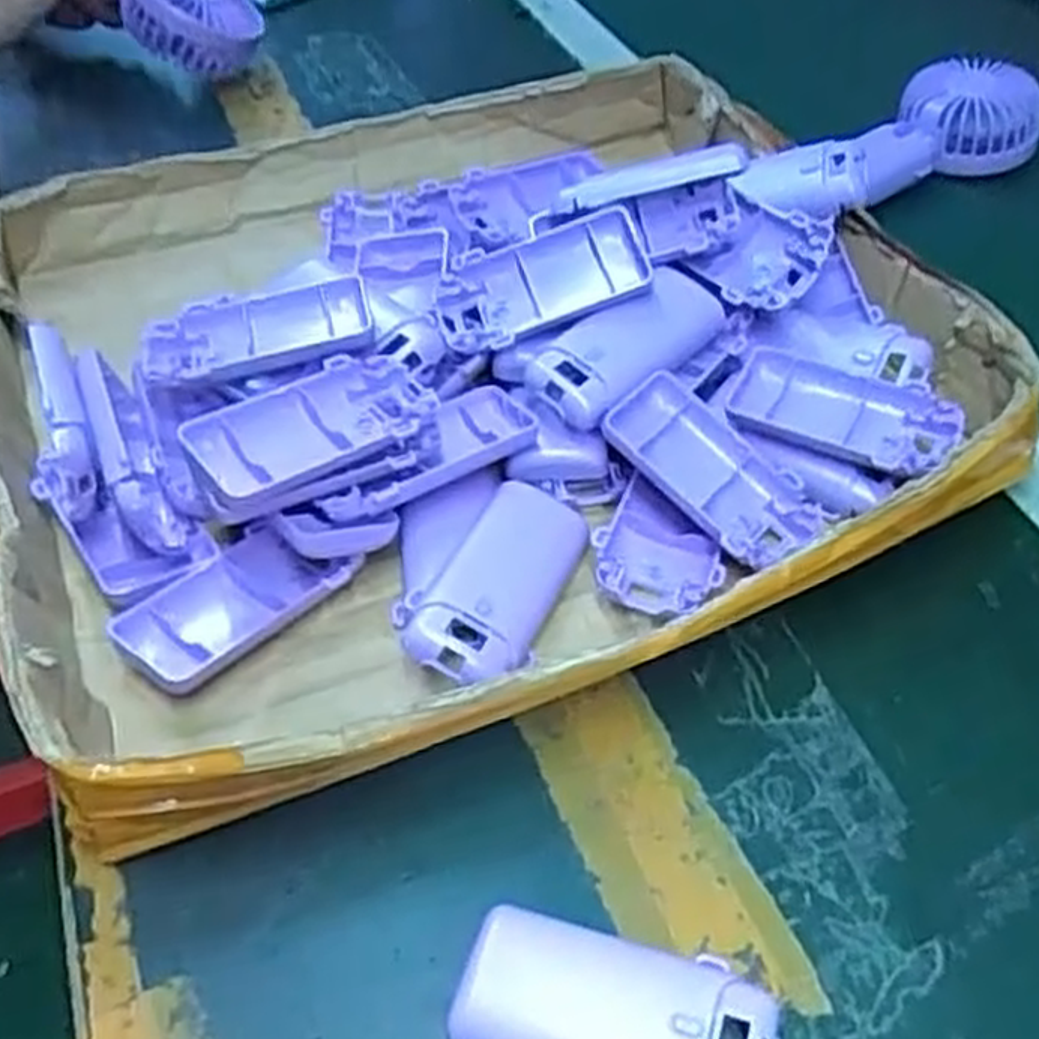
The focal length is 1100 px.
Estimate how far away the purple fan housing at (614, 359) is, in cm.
47.2
